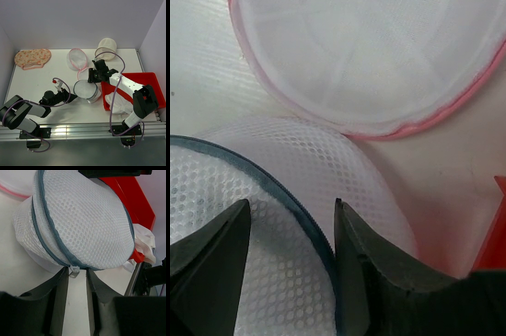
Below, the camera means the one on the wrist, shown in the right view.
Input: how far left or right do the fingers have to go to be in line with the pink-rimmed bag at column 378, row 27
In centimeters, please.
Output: 4.7 centimetres right
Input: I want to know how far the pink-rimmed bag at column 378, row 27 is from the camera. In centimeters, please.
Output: 20.7 centimetres
